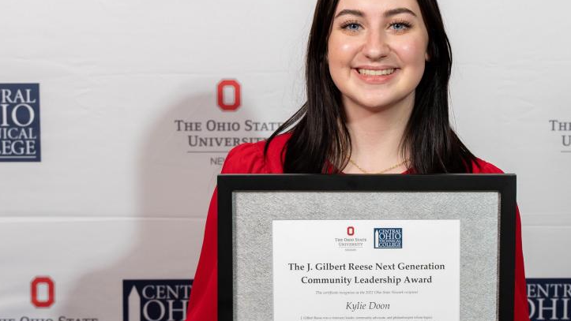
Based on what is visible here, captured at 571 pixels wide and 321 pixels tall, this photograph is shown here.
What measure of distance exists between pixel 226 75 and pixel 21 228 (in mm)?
726

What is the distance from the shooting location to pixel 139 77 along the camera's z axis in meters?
2.25

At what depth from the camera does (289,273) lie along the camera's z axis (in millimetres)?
1216

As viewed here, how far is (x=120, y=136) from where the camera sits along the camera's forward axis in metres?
2.25

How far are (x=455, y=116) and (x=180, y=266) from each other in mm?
900

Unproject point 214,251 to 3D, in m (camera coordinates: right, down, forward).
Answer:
(-0.12, 0.15, 1.31)

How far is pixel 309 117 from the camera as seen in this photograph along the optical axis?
1.43 meters

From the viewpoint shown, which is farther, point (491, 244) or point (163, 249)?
point (163, 249)

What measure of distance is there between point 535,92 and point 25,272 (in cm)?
155

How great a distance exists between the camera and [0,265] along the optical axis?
227cm

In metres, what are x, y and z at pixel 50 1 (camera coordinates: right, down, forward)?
(-0.65, -0.45, 2.26)

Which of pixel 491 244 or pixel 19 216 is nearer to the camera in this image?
pixel 491 244

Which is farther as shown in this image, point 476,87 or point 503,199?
point 476,87

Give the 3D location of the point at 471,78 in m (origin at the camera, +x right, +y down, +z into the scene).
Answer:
(0.53, -0.24, 2.19)

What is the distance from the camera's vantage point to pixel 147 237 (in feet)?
7.36

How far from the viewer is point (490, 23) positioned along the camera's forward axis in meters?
2.19

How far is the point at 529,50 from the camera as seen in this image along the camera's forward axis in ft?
7.12

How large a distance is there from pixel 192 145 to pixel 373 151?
36.5 inches

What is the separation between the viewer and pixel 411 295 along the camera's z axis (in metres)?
1.21

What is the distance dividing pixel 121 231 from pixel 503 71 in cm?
119

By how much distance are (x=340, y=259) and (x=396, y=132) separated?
32 cm
